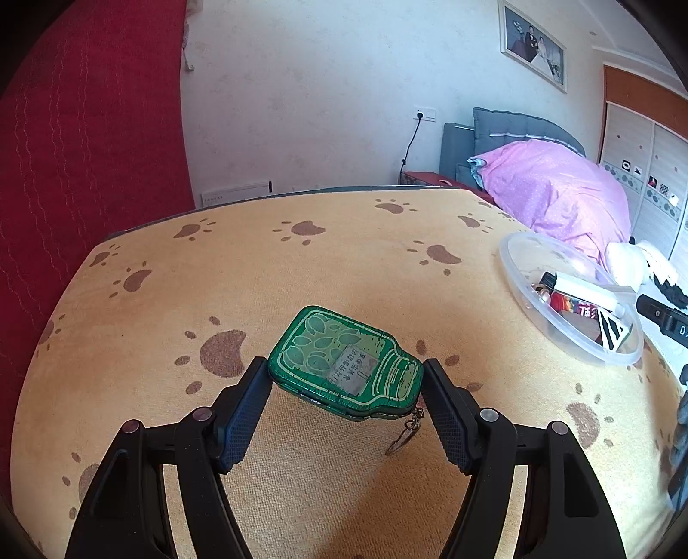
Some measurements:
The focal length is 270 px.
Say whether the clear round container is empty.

No, it holds items

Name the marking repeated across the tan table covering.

Brown paw prints

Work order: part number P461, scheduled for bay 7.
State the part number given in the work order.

The part number is P461.

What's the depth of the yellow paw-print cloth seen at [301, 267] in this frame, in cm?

26.0

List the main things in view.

Green tin with a small chain, black gripper jaws, tan table covering, clear container of small items, bed with pink bedding, framed picture, red fabric, wardrobe

